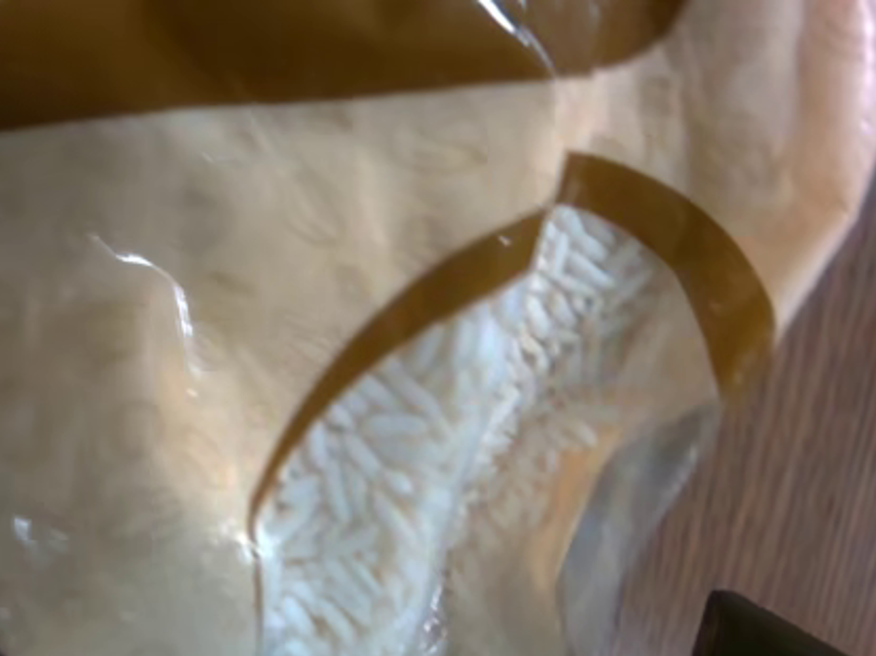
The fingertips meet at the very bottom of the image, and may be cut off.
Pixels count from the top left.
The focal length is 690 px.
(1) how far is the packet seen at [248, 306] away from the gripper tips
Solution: 5.6 cm
